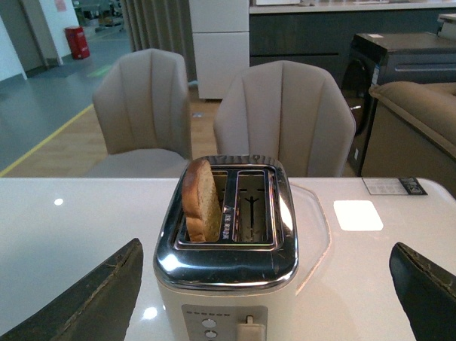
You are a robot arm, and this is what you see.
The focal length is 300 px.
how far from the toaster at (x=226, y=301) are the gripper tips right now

~0.196 m

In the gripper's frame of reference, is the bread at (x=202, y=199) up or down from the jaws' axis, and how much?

down 0.116 m

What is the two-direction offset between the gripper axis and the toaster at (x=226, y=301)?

left 0.022 m / down 0.161 m

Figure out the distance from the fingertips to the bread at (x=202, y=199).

~0.245 m

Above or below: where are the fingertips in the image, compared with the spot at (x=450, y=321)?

above

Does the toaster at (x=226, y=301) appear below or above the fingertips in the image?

below

